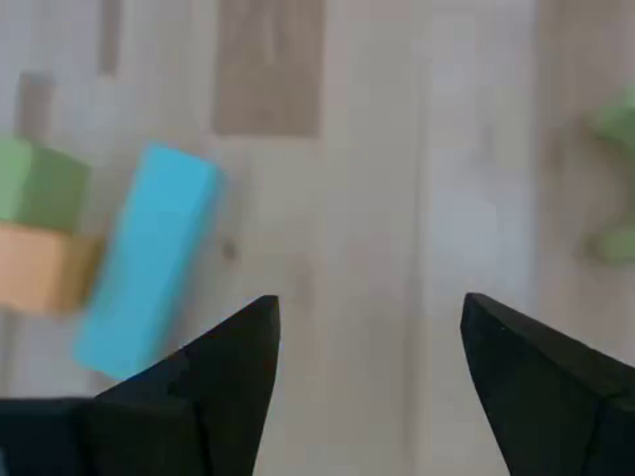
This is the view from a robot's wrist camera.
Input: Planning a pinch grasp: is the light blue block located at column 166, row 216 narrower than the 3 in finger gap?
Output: Yes
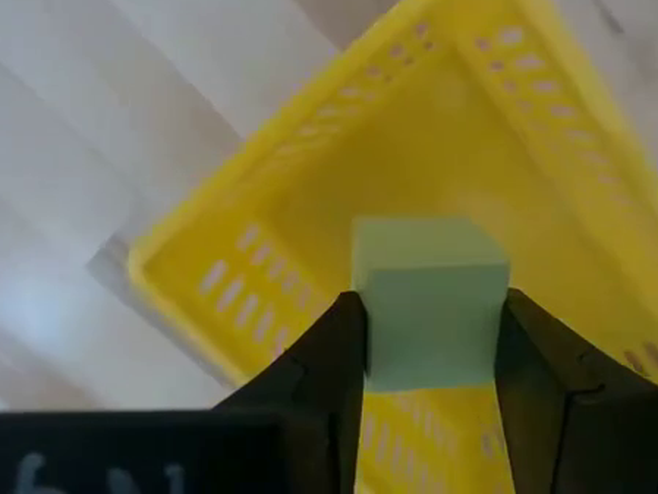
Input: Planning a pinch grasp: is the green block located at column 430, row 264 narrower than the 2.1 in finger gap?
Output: Yes
